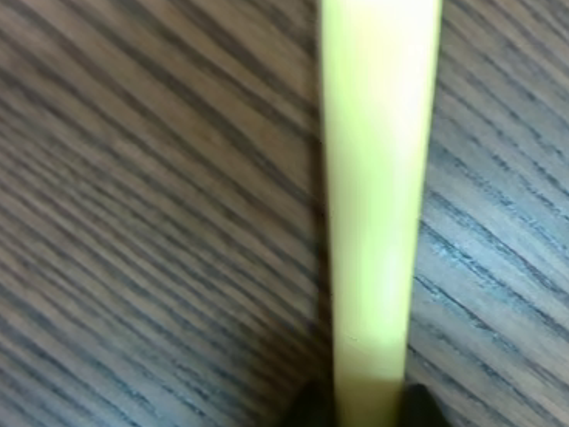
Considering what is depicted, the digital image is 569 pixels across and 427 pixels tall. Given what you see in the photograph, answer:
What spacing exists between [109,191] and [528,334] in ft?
0.288

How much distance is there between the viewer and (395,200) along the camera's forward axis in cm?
9.1

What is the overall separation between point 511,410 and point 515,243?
0.115ft

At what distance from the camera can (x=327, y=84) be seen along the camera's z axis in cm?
9.4

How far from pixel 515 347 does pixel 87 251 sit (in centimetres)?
8.7

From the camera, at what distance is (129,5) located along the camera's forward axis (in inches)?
3.98

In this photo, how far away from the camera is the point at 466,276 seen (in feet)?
0.317

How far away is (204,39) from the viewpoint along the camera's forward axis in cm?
10.0

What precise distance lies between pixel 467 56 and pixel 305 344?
65 mm

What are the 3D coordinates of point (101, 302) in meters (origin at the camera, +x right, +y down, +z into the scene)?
(-0.035, 0.017, 0.103)

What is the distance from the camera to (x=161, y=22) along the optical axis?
101mm

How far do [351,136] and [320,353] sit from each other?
43 millimetres

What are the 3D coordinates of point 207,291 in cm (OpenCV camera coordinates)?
(-1.4, 1.5, 10.1)

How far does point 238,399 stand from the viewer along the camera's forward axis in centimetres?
10.1

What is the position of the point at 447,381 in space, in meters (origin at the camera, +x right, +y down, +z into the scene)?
(0.033, 0.034, 0.098)

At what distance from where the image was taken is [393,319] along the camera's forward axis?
93mm

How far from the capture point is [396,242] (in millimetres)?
92

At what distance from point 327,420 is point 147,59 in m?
0.075
